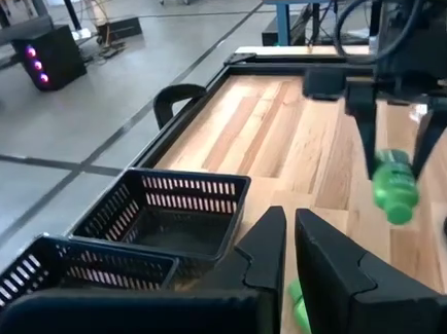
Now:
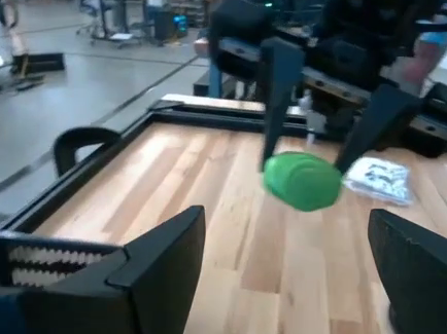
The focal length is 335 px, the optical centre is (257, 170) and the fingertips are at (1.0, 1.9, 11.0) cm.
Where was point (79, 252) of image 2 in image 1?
[189, 180]
